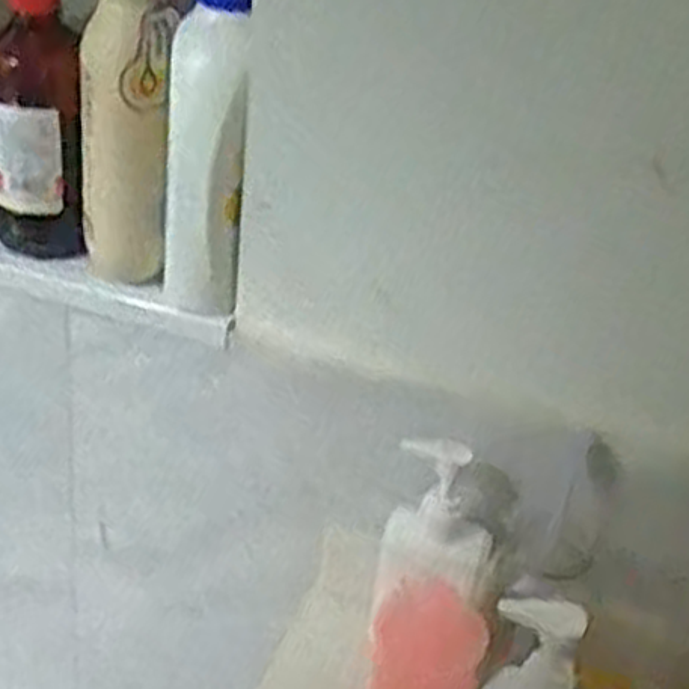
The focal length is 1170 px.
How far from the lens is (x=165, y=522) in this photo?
0.83 metres

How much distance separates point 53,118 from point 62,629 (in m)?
0.39

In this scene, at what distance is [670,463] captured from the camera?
26.44 inches

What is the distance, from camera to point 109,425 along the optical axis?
0.80m

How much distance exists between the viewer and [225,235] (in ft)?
2.28

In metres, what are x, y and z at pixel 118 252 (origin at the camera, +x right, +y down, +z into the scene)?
(-0.141, -0.058, 0.734)

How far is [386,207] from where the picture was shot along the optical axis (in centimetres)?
63.8

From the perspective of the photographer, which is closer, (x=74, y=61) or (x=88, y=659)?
(x=74, y=61)

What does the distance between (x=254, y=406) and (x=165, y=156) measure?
0.17 m

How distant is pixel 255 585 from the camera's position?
81.9cm

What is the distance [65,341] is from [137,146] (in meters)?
0.15

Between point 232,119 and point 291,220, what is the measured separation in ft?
0.22

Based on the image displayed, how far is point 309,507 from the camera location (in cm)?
77.0

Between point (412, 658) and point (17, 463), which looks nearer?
point (412, 658)

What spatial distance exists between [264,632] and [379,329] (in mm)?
260

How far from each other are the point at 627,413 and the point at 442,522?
0.12 metres

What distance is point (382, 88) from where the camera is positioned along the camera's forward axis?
583 mm

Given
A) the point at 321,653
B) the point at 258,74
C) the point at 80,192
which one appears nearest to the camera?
the point at 258,74

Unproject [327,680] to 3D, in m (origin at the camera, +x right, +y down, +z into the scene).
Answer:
(-0.011, 0.232, 0.822)

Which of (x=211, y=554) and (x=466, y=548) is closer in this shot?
(x=466, y=548)

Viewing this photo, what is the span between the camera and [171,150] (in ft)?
2.24

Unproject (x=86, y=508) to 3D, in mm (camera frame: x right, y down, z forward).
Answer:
(-181, 115, 841)

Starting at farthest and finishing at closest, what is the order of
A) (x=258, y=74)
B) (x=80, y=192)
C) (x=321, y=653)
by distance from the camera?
(x=321, y=653) > (x=80, y=192) > (x=258, y=74)
